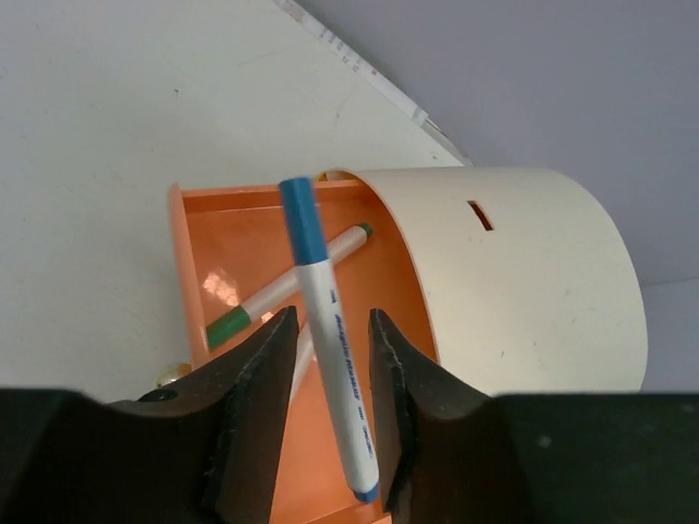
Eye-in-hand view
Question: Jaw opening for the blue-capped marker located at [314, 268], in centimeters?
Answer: Roughly 1.1 cm.

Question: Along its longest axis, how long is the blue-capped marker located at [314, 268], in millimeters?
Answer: It's 118 mm long.

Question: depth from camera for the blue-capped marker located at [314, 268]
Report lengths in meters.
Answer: Maybe 0.140 m.

